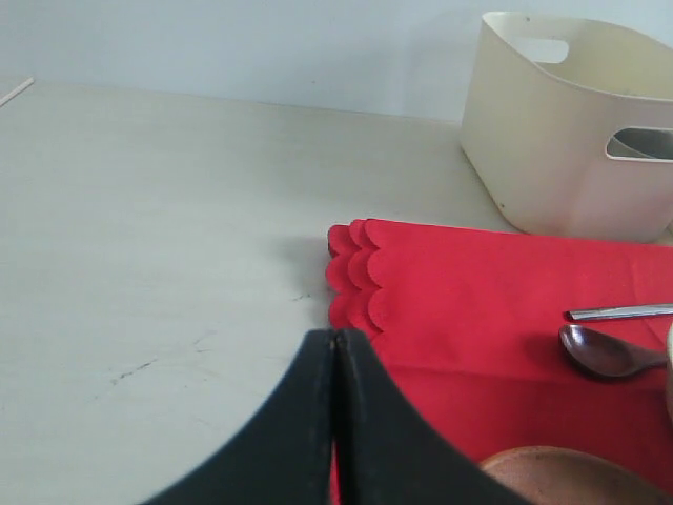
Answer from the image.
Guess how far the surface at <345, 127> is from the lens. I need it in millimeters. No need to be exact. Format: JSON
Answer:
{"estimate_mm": 638}
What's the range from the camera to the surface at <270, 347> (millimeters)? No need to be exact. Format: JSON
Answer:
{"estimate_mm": 343}
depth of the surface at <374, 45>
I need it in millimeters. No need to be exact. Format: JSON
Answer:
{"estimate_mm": 628}
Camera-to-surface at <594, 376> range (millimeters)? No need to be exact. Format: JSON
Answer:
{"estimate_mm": 338}
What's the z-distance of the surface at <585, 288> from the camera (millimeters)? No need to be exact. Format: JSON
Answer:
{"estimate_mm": 409}
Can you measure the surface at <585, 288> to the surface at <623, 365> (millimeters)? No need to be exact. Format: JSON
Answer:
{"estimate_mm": 77}
